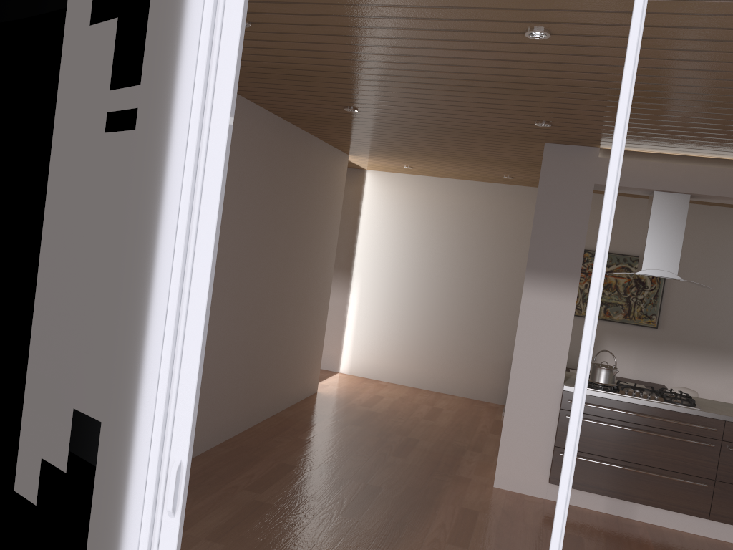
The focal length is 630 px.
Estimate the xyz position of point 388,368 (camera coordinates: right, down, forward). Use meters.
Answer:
(0.28, 1.21, 8.25)

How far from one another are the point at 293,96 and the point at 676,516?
4.08 metres

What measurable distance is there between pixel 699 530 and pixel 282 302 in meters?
3.80

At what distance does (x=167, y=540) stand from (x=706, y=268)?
698 cm

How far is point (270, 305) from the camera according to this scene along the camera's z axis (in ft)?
18.6

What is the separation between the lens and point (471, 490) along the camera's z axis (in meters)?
4.85

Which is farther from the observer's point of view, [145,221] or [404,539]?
[404,539]

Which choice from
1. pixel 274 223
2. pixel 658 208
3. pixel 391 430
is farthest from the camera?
pixel 391 430

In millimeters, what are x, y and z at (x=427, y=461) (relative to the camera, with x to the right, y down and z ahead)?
(518, 1579, 5374)

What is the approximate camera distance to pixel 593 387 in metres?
4.76

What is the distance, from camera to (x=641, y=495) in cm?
461

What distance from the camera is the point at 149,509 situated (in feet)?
6.10

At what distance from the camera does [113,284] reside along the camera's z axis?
1881 millimetres

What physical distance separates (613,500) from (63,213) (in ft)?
14.3

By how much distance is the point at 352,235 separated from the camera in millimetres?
8365

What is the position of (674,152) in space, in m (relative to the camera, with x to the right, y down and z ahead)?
(2.21, -0.88, 4.56)

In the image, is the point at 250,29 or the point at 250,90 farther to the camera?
the point at 250,90

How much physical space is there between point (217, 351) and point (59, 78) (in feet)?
10.4

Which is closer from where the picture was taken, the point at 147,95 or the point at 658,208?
the point at 147,95

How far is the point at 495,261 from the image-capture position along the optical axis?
785 cm

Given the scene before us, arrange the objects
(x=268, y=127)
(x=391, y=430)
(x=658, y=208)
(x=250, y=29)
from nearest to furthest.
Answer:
(x=250, y=29) < (x=658, y=208) < (x=268, y=127) < (x=391, y=430)

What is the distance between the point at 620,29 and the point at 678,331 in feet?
18.8

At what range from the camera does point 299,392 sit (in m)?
6.69
